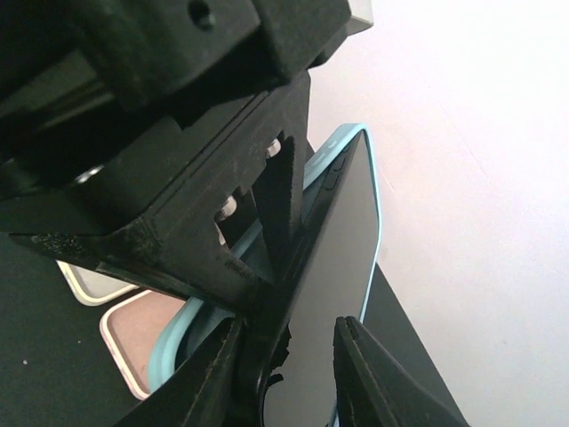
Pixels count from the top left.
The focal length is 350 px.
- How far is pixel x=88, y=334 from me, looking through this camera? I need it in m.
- 0.252 m
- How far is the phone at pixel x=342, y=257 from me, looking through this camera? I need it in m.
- 0.141 m
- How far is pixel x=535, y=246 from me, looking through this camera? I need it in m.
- 0.395 m
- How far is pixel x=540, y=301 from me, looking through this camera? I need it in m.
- 0.402 m
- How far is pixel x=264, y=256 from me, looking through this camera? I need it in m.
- 0.111 m
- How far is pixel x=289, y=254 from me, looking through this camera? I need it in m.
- 0.104 m
